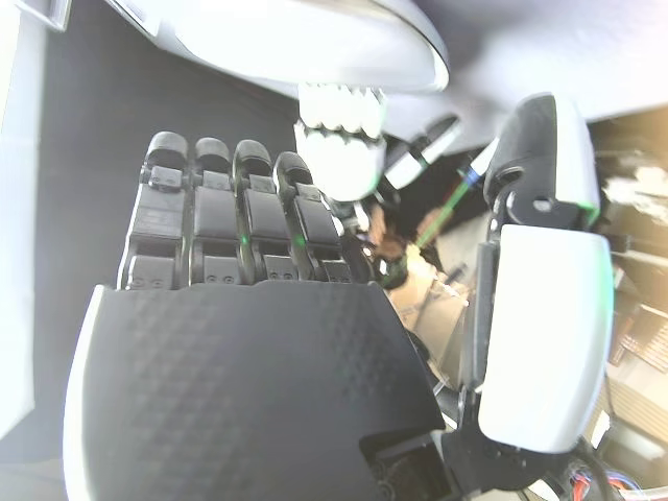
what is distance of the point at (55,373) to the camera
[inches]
24.6 in

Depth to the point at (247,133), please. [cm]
80.2 cm

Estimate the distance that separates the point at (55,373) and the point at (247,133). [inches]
25.9 in

